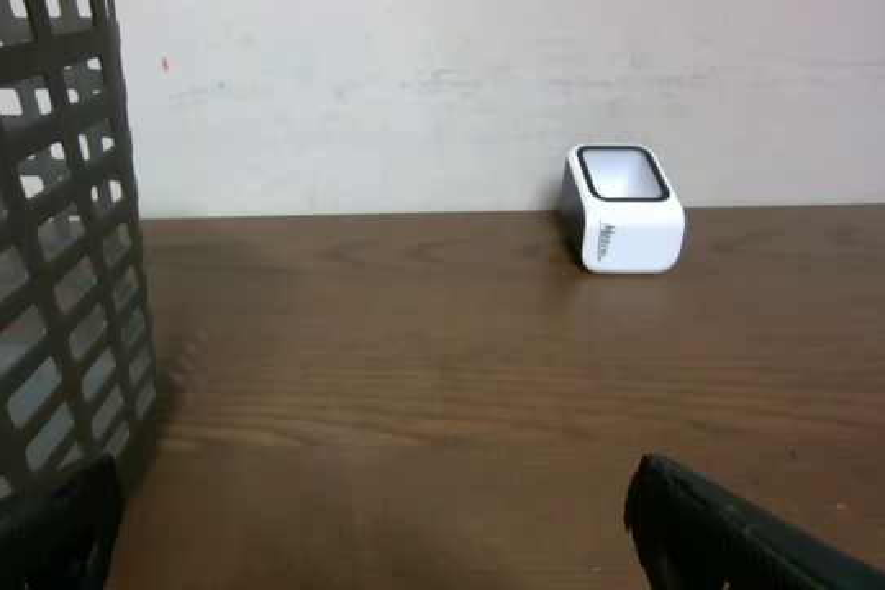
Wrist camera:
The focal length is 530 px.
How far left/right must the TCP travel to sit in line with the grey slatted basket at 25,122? Maybe 11.3 cm to the left.
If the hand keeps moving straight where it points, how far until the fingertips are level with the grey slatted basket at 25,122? Something like 11.0 cm.
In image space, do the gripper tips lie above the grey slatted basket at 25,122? No.
